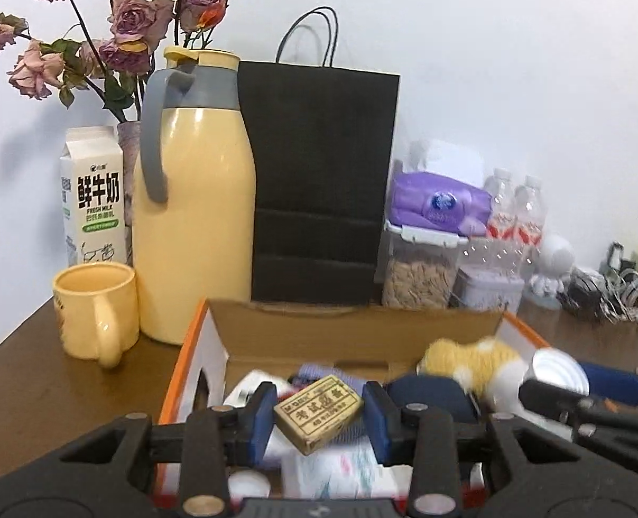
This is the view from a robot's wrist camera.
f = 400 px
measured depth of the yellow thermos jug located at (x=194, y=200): 36.6 cm
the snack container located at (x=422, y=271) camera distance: 53.4 cm
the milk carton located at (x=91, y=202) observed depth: 43.2 cm
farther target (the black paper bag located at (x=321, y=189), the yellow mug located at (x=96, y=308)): The black paper bag
